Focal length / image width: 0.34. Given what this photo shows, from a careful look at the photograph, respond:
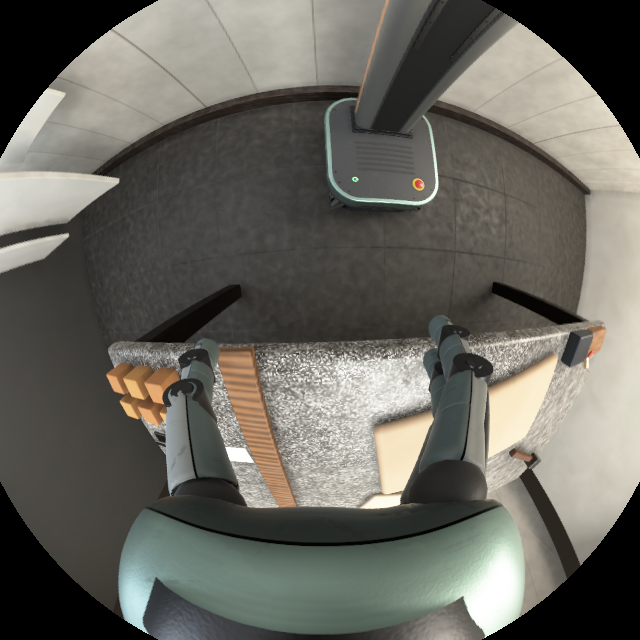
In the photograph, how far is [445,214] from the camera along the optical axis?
34.09 inches

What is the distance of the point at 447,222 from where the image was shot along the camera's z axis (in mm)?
880

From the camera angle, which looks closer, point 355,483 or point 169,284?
point 355,483

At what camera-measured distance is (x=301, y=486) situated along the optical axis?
1.499 feet

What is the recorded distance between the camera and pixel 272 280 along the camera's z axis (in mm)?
1011

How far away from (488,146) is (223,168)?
58.27 inches

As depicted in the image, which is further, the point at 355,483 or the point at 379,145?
the point at 379,145

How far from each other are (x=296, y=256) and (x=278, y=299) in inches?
9.00

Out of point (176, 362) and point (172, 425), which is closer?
point (172, 425)

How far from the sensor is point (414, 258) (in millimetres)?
956

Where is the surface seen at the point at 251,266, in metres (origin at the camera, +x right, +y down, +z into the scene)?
(-0.331, -0.259, 0.987)

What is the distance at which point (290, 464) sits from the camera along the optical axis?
41.3 centimetres

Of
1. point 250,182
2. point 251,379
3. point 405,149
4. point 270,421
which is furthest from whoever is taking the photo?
point 250,182

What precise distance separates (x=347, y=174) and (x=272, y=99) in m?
0.64

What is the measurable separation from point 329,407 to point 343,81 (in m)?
1.25

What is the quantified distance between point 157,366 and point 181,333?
236 mm

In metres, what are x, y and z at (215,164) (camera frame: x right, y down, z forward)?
(-0.523, -0.778, 0.795)

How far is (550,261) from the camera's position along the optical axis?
0.88m

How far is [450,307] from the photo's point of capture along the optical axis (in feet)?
3.41

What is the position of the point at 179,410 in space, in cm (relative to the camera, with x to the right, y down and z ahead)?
(-5.1, 3.3, 6.2)

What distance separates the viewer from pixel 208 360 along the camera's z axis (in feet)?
0.35

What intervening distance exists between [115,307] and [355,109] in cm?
183.3

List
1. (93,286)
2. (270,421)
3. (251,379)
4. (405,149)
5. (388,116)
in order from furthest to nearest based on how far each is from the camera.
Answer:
(93,286), (405,149), (388,116), (270,421), (251,379)
